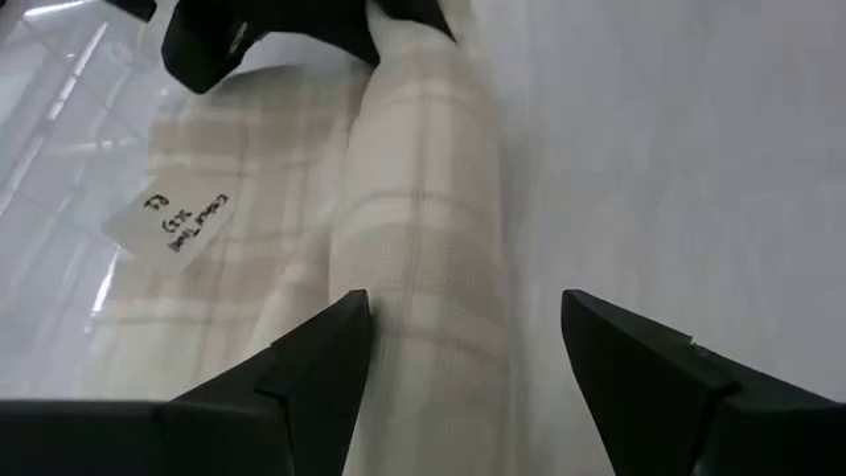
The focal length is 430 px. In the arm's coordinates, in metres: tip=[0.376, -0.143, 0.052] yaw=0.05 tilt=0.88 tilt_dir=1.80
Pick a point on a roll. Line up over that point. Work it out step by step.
Roll: at (430, 265)
Going straight down, the gripper lands at: (487, 368)
Gap right in the image ~ -0.009 m
Gap up in the image ~ 0.015 m
Image right, in the arm's axes = (cos(yaw), sin(yaw)) = (cos(0.05), sin(0.05)) = (0.999, 0.050)
Image up, in the arm's axes = (-sin(yaw), cos(yaw)) = (-0.050, 0.999)
Move = gap right * image right + gap up * image up = -0.009 * (0.999, 0.050) + 0.015 * (-0.050, 0.999) = (-0.010, 0.015) m
New position = tip + move = (0.376, -0.143) + (-0.010, 0.015) = (0.366, -0.128) m
Length of the move = sqrt((-0.010)**2 + 0.015**2) = 0.018 m
Lined up before the move (within 0.02 m)? 0.018 < 0.02, so yes
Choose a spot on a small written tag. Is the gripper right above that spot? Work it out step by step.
Small written tag: at (179, 221)
Going straight down, the gripper lands at: (487, 368)
Gap right in the image ~ -0.143 m
Gap up in the image ~ 0.073 m
Image right, in the arm's axes = (cos(yaw), sin(yaw)) = (cos(0.05), sin(0.05)) = (0.999, 0.050)
Image up, in the arm's axes = (-sin(yaw), cos(yaw)) = (-0.050, 0.999)
Move = gap right * image right + gap up * image up = -0.143 * (0.999, 0.050) + 0.073 * (-0.050, 0.999) = (-0.147, 0.066) m
New position = tip + move = (0.376, -0.143) + (-0.147, 0.066) = (0.229, -0.077) m
Length of the move = sqrt((-0.147)**2 + 0.066**2) = 0.161 m
Lined up (within 0.02 m)? 0.161 >= 0.02, so no
